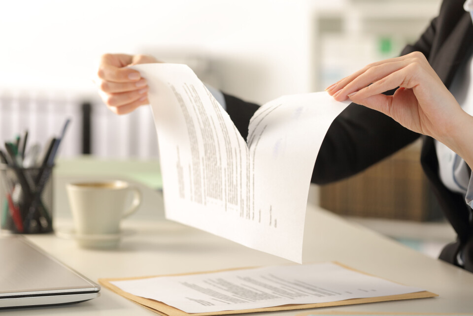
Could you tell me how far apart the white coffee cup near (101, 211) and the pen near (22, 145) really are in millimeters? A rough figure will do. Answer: About 188 millimetres.
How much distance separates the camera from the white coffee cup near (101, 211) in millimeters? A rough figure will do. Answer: About 1116 millimetres.
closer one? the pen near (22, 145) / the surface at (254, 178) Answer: The surface at (254, 178).
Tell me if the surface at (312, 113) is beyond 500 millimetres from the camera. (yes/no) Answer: Yes.
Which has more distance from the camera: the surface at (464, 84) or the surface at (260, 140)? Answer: The surface at (464, 84).
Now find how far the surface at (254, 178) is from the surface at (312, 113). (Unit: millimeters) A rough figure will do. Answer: About 101 millimetres.
